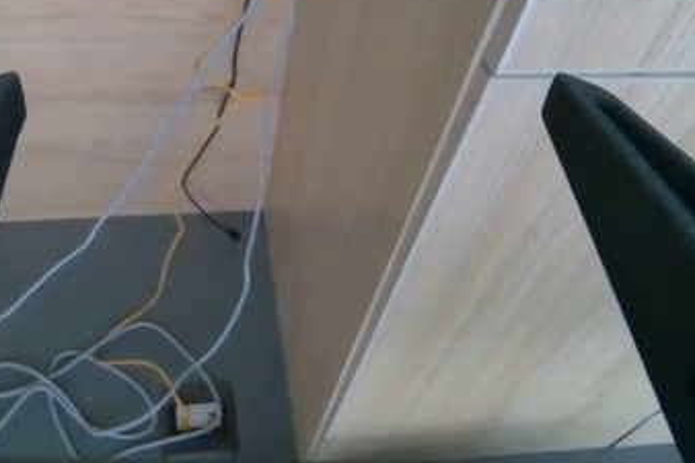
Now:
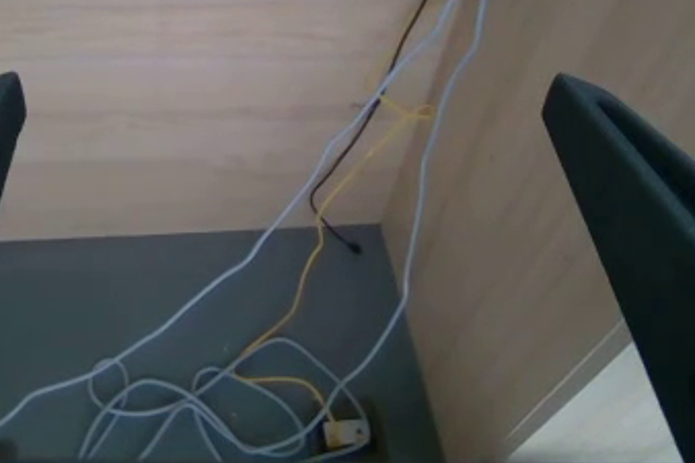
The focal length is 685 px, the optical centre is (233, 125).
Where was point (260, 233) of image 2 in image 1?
[138, 218]
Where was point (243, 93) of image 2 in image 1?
[90, 76]
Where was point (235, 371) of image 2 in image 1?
[94, 354]
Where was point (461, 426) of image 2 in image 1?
[302, 411]
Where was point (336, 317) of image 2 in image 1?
[203, 302]
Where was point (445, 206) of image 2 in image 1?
[290, 190]
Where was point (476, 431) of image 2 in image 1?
[309, 415]
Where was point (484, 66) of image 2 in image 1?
[304, 47]
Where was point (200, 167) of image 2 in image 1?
[65, 151]
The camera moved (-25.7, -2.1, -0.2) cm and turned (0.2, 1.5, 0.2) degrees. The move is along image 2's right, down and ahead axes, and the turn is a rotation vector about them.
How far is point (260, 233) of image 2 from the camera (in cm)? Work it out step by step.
Same point in image 1: (138, 218)
Lens distortion: small
Without the rotation = (138, 218) rotated by (-0.2, -1.5, -0.2) degrees = (120, 221)
Disparity in x = 120 - 260 = -140 px
Pixels from centre = 120 - 233 = -113 px
Depth = (focal length * move right - pixels from centre * move ahead) / disparity = (685 * (-25.7) - (-113) * (-0.2)) / (-140) = (-17604.5 - 22.6) / (-140) = -17627.1 / (-140) = 125.9 cm
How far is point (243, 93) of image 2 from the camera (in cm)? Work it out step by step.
Same point in image 1: (90, 76)
Lens distortion: small
Without the rotation = (90, 76) rotated by (-0.2, -1.5, -0.2) degrees = (71, 79)
Disparity in x = 71 - 243 = -172 px
Pixels from centre = 71 - 233 = -162 px
Depth = (focal length * move right - pixels from centre * move ahead) / disparity = (685 * (-25.7) - (-162) * (-0.2)) / (-172) = (-17604.5 - 32.4) / (-172) = -17636.9 / (-172) = 102.5 cm
